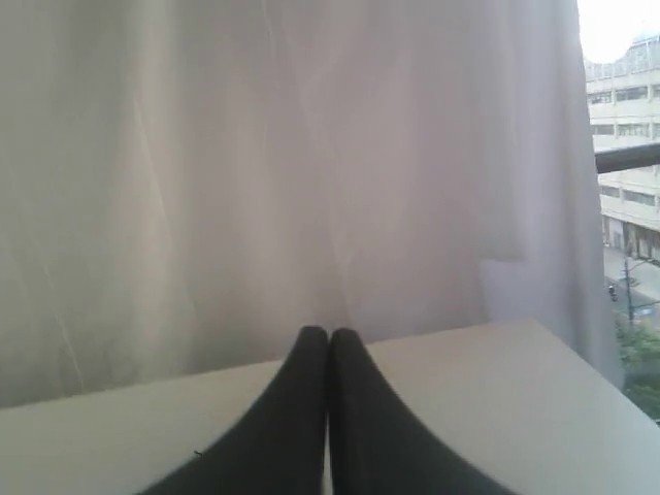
range delta the curtain at (259, 155) minus point (268, 476)	68 centimetres.
est. distance the curtain at (259, 155) to point (145, 119)	17 centimetres.
distance camera to point (94, 341)	84 centimetres.
